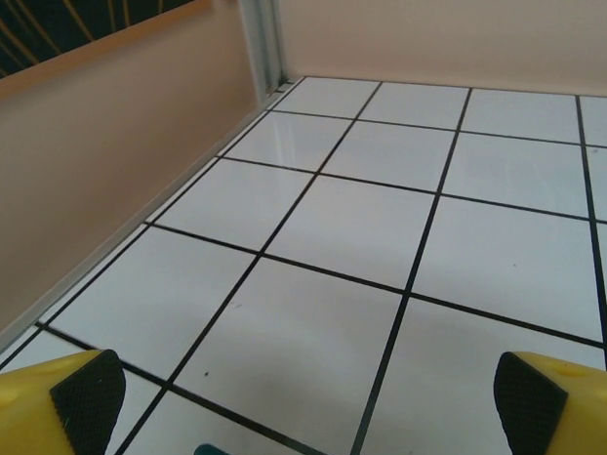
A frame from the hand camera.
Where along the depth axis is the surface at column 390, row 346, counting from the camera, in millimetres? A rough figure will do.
Maybe 203 mm.
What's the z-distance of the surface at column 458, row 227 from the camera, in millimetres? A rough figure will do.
263 mm.
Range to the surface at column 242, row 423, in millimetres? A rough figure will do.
Looks like 180 mm.
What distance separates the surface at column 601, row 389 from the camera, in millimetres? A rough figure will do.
Its depth is about 70 mm.
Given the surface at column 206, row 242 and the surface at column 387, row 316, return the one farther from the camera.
The more distant is the surface at column 206, row 242.
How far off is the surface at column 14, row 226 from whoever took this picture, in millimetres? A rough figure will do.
About 276 mm from the camera.
